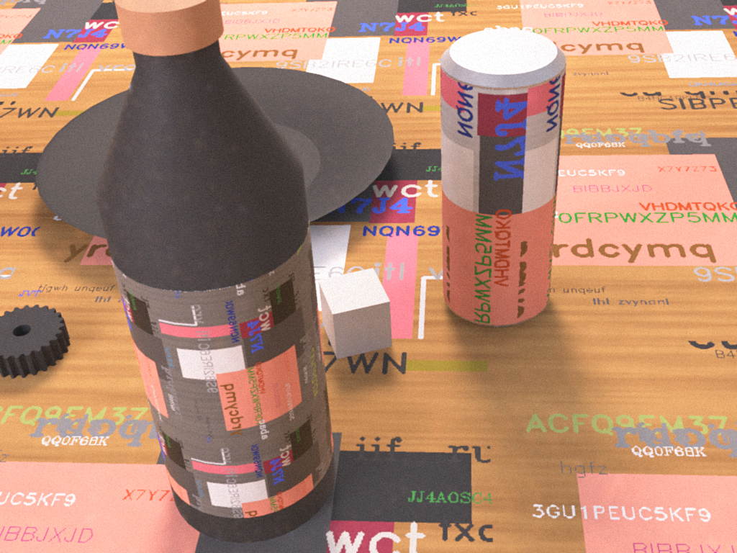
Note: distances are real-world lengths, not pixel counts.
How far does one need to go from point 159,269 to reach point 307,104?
1.195 ft

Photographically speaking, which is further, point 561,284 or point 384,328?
point 561,284

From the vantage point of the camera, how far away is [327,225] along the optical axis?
561mm

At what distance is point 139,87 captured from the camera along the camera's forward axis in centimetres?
29.7

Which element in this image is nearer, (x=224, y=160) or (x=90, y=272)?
(x=224, y=160)

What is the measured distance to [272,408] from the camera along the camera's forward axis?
0.350 meters

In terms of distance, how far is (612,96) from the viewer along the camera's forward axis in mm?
667

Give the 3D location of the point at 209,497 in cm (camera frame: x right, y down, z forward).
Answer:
(-6.0, 8.4, 37.4)

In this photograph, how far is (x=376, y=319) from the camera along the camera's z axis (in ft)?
1.520

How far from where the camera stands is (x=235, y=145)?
0.301 meters

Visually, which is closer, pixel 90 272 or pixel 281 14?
pixel 90 272

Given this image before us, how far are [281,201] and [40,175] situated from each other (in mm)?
320

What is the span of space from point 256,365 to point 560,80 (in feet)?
0.588

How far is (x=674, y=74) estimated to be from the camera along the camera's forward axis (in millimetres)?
687

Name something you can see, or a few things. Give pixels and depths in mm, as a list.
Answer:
- can (499, 173): 425 mm
- gear (32, 340): 473 mm

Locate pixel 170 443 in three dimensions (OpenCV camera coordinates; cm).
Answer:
(-7.3, 6.2, 36.7)

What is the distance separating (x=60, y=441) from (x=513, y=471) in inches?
7.77

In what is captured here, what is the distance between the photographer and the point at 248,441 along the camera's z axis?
355mm
